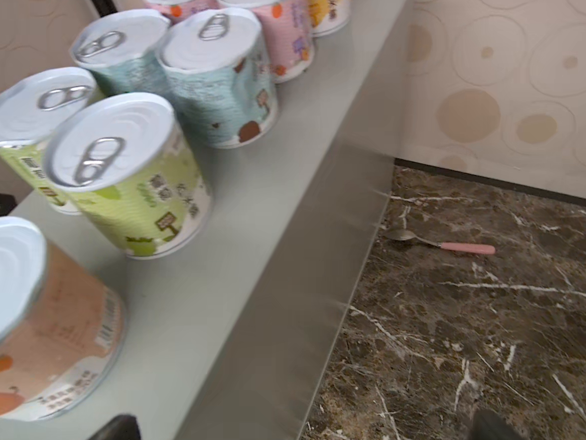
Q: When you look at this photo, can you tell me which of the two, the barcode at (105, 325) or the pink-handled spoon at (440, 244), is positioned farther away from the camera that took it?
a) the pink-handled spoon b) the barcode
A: a)
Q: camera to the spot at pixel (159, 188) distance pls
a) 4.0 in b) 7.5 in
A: b)
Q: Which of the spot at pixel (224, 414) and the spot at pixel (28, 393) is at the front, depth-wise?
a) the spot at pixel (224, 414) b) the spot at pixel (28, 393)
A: b)
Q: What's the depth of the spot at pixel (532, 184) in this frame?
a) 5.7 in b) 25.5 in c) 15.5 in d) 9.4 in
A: b)
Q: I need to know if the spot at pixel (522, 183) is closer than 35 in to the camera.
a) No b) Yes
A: b)
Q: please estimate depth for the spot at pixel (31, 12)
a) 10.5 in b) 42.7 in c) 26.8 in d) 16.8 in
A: c)
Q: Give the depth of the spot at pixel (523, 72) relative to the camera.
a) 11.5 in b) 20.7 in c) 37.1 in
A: b)
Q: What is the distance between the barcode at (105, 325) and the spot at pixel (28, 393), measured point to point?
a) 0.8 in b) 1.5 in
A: b)
